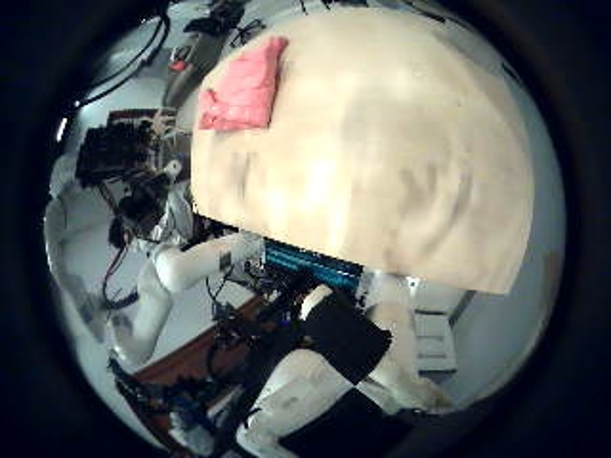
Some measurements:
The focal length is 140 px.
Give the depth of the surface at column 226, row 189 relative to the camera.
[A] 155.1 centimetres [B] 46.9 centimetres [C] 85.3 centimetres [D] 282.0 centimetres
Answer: B
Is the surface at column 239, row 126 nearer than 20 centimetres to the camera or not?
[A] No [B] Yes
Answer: A
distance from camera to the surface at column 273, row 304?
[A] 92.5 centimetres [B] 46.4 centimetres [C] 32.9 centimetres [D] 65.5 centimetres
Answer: C
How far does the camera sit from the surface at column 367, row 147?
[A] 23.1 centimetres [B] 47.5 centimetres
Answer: A
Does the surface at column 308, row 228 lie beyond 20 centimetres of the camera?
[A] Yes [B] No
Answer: A
